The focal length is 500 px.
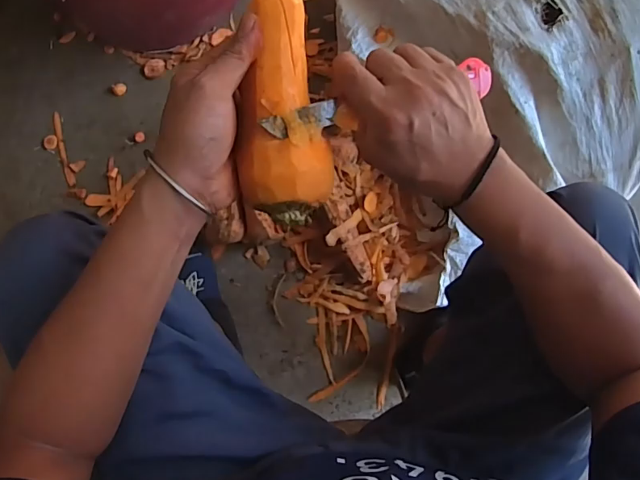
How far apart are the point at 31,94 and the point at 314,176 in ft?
2.511

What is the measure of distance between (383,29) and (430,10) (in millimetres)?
92

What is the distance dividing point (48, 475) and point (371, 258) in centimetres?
61.9

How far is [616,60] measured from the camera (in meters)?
0.590

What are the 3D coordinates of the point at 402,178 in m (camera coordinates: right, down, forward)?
(0.058, -0.042, 0.343)

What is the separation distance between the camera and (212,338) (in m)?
0.448

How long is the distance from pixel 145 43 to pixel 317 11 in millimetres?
321

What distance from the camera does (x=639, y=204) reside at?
0.854m

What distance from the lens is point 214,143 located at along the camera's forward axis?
30.1cm

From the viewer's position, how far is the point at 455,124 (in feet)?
1.051

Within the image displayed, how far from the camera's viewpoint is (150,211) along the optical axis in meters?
0.304

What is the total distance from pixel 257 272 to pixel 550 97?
544mm

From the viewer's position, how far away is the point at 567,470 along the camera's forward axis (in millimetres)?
396

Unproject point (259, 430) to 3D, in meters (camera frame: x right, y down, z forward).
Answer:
(-0.053, 0.181, 0.441)

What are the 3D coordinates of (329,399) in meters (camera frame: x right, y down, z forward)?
(0.020, 0.281, 0.843)

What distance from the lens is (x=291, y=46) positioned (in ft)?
1.038

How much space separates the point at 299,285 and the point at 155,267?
1.719 ft

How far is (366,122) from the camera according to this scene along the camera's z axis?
32.3cm
